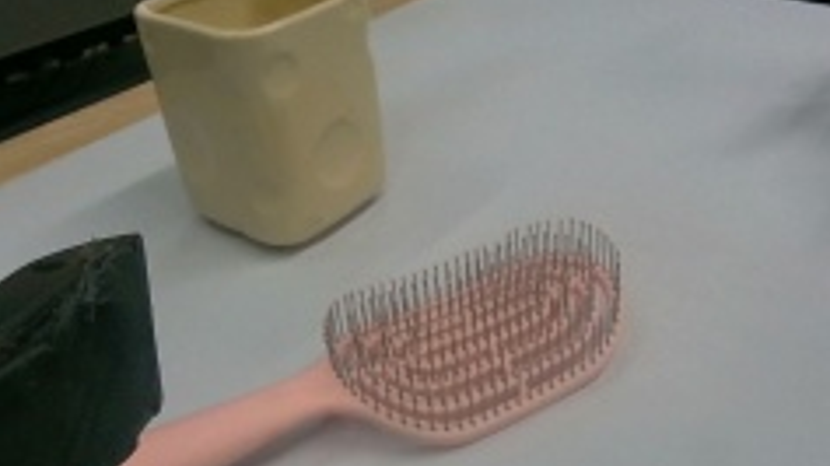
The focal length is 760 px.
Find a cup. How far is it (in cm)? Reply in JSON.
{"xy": [253, 40], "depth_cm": 30.0}
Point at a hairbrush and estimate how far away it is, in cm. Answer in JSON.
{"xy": [460, 345], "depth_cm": 29.2}
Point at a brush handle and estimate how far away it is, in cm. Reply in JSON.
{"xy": [194, 446], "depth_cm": 24.3}
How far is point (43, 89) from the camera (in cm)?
204.8
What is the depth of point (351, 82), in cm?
34.7
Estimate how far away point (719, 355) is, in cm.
29.9
